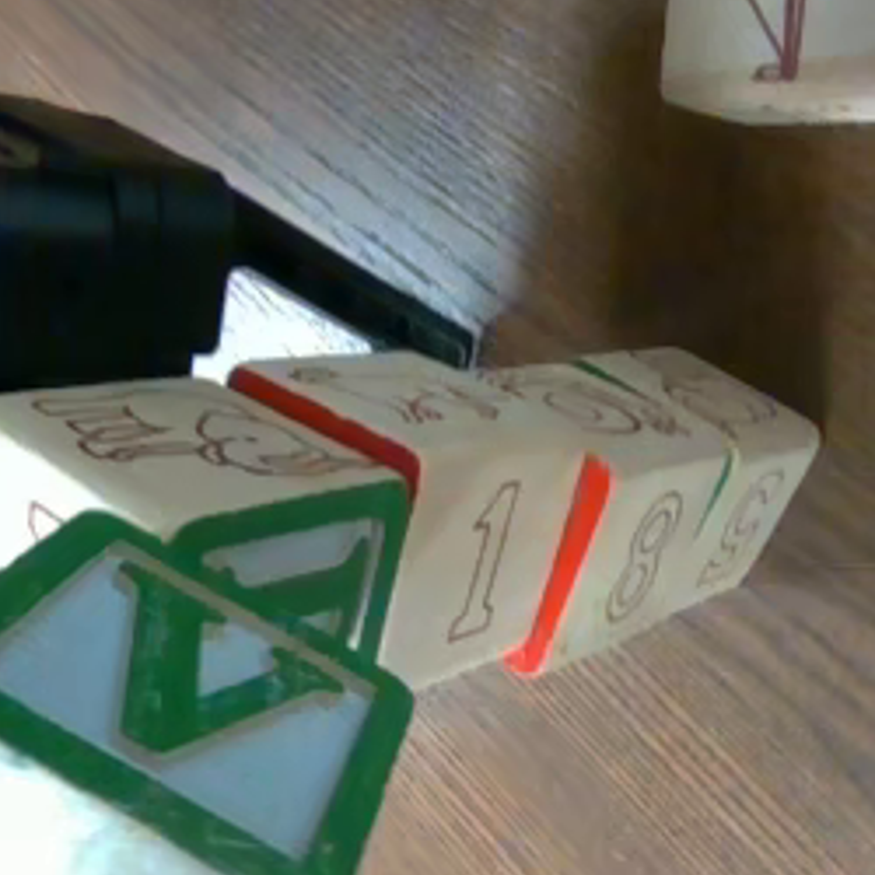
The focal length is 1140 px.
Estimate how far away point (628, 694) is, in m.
0.205
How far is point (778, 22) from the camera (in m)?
0.137
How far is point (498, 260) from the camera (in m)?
0.207
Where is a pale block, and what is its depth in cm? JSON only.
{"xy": [481, 453], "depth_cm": 11.7}
